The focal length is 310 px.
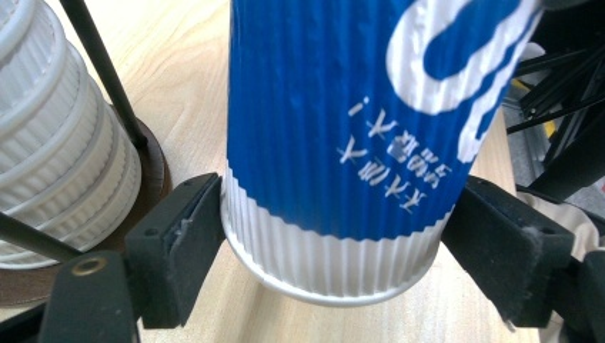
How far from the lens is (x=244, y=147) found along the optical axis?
63 mm

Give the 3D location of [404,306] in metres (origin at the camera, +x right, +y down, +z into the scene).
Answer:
(0.053, 0.070, 0.160)

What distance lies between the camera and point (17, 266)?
126 millimetres

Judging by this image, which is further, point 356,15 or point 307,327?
point 307,327

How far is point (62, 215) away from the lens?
0.112m

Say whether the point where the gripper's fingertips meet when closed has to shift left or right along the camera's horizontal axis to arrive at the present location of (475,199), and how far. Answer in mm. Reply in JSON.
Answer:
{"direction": "right", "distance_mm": 32}

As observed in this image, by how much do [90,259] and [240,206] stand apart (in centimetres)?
3.1

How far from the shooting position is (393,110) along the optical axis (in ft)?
0.164

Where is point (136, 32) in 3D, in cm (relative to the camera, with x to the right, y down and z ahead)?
(-12.3, -10.3, 22.6)

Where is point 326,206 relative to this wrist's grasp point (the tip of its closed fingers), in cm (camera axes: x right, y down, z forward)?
(-0.5, -0.1, -5.4)

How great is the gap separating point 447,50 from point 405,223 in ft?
0.111

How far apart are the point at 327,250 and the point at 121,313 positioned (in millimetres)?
38

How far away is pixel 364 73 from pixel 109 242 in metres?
0.144

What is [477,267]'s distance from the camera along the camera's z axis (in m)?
0.074

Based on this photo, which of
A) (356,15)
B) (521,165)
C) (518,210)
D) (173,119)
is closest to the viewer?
(356,15)

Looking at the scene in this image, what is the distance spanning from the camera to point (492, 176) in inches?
8.44

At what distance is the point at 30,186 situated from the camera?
95 millimetres

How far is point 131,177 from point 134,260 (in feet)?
0.328

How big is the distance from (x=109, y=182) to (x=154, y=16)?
17.1 centimetres

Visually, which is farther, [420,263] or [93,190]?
[93,190]

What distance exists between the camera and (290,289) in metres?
0.075

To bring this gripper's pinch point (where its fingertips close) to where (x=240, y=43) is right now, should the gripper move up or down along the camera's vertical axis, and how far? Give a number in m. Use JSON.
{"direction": "up", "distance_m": 0.030}

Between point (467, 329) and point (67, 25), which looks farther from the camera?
point (67, 25)

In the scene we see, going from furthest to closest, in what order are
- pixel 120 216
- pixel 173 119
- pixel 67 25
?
pixel 67 25 > pixel 173 119 > pixel 120 216

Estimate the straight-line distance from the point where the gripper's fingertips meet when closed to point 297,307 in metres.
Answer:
0.072

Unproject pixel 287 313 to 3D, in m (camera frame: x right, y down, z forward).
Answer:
(-0.008, 0.069, 0.149)

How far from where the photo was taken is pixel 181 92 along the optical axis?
0.206 m
